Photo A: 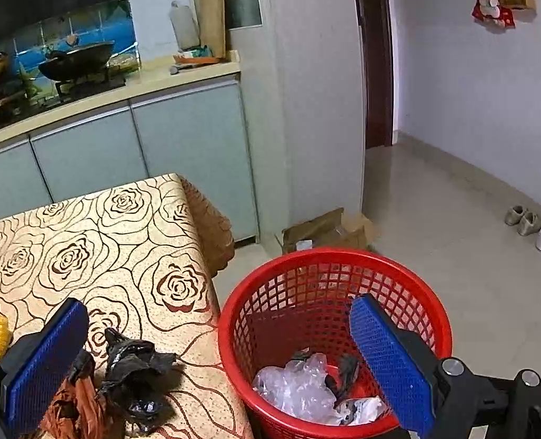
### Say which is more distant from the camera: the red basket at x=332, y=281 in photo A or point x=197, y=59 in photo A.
I'd go with point x=197, y=59 in photo A.

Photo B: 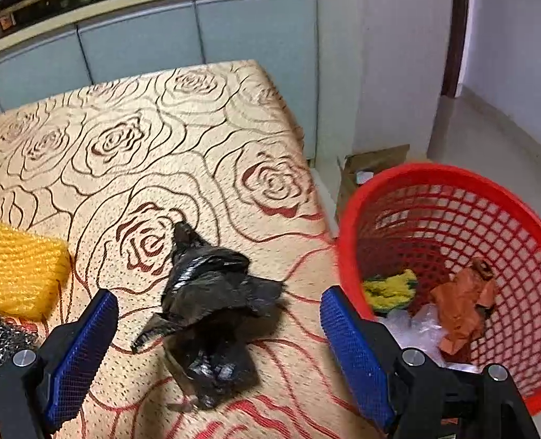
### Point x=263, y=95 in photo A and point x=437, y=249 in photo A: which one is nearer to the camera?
The closer one is point x=263, y=95 in photo A.

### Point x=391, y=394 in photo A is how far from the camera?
About 8.0 cm from the camera.

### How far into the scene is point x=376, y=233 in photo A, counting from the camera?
About 107.9 cm.

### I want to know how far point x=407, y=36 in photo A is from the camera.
Estimated at 179.8 cm.

